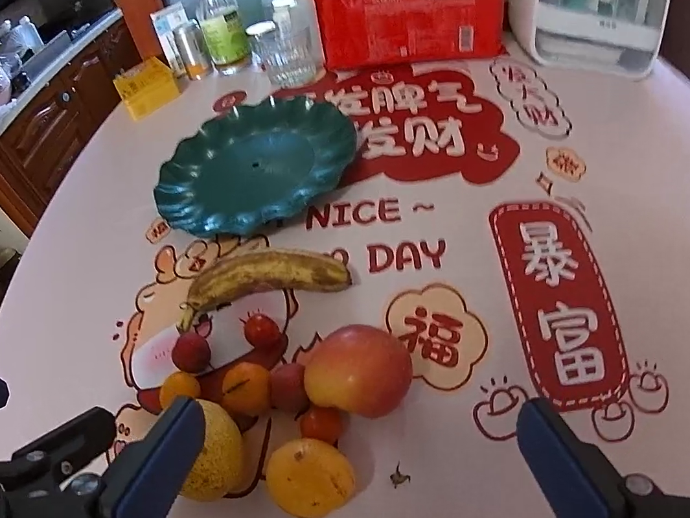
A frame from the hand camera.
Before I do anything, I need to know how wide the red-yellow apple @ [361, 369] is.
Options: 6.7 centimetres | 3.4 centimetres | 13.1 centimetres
6.7 centimetres

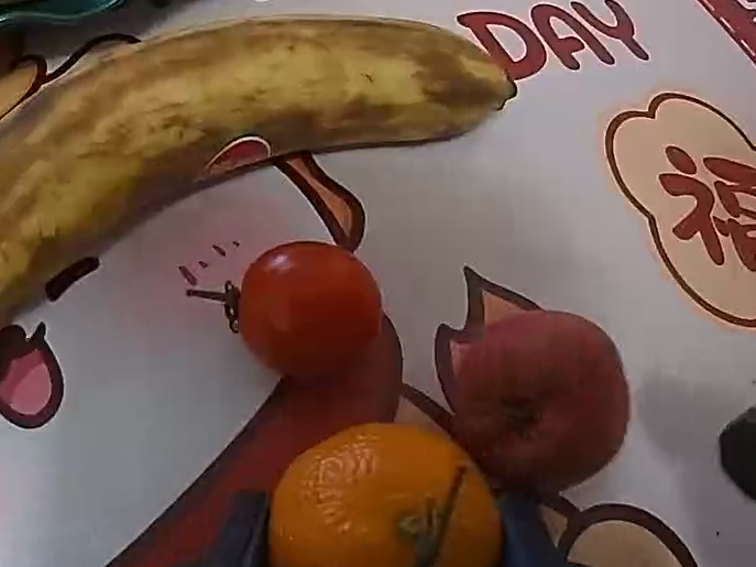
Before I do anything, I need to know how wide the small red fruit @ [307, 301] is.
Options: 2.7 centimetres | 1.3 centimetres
2.7 centimetres

